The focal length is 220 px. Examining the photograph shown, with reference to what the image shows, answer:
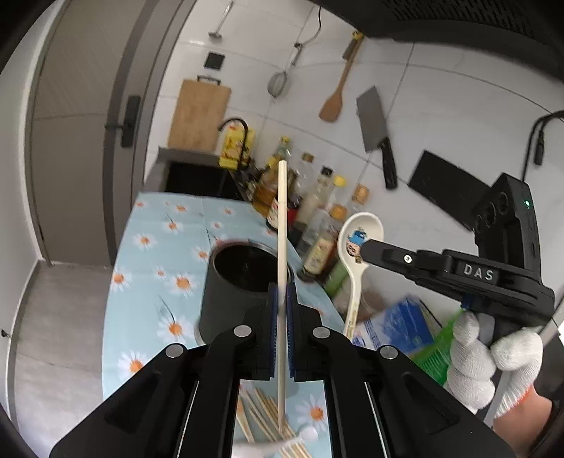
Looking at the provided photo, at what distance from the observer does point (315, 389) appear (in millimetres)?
292

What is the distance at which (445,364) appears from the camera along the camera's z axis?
0.810 feet

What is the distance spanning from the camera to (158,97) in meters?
0.79

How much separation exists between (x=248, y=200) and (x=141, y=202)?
0.40 metres

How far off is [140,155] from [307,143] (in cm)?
88.2

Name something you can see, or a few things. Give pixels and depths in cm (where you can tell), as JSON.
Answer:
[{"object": "white ceramic soup spoon", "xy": [357, 243], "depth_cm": 17.0}, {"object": "daisy tablecloth", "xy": [155, 254], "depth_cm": 42.3}, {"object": "dark utensil cup", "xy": [243, 285]}, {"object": "single pale chopstick", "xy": [282, 226], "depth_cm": 13.0}]

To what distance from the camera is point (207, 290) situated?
24.9 cm

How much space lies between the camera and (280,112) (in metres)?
0.93

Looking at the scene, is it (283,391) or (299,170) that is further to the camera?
(299,170)

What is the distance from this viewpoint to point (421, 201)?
1.228 ft

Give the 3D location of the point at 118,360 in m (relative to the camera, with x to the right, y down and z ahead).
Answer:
(-0.241, 0.183, 0.210)

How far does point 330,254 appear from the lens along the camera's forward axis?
506mm

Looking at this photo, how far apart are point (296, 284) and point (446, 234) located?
35.3 centimetres

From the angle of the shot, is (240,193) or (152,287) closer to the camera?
(152,287)

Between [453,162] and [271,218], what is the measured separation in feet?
1.75

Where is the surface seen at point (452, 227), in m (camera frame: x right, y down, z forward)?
(0.312, -0.015, 0.314)

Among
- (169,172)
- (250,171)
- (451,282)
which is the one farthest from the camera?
(250,171)

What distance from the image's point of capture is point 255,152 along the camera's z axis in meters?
1.16
